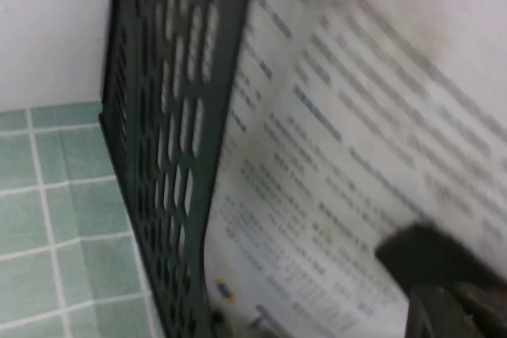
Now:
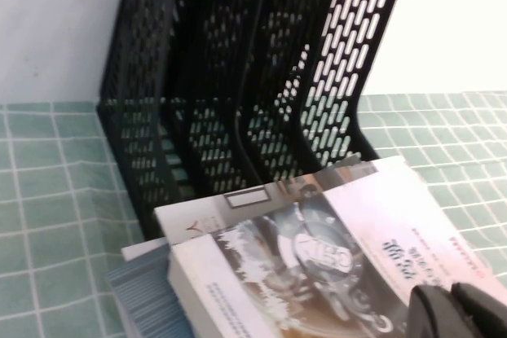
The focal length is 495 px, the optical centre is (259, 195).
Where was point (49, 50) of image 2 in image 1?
[7, 39]
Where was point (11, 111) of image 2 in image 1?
out of view
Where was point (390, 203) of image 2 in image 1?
out of view
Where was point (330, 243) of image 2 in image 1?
out of view
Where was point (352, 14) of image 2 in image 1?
out of view
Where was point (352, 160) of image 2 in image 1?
out of view
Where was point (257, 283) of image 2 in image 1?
out of view
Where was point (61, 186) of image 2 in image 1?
[38, 287]
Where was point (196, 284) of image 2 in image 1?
out of view
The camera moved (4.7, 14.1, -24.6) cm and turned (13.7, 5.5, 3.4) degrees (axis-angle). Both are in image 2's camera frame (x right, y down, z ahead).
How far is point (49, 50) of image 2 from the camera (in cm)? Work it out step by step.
Match in image 1: (7, 39)
Lens distortion: small
With the camera's turn undone = (7, 39) rotated by (-13.7, -5.5, -3.4) degrees = (-49, 174)
Parallax in y = 174 − 50 = 124 px
Pixels from centre = 174 − 195 = -21 px
Depth = (focal length × move down − pixels from centre × move ahead) / parallax = (495 × 14.1 − (-21) × (-24.6)) / 124 = (6979.5 − 516.6) / 124 = 6462.9 / 124 = 52.1 cm
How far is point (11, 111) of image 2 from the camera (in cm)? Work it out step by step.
Match in image 1: out of view, so can't triangulate
Depth ≈ 55.4 cm
